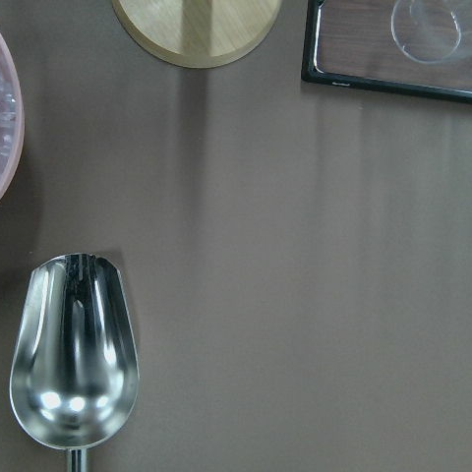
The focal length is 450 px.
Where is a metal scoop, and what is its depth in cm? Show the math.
Position in the image: (74, 379)
Opposite edges: (60, 448), (98, 257)
Span in pixels = sqrt((98 - 60)^2 + (448 - 257)^2) = 195 px
Real span ≈ 14.6 cm
Distance = focal length * real span / span in pixels = 450 * 14.6 / 195 = 33.7 cm
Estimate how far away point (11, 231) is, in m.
0.38
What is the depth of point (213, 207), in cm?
39.4
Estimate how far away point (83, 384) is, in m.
0.35
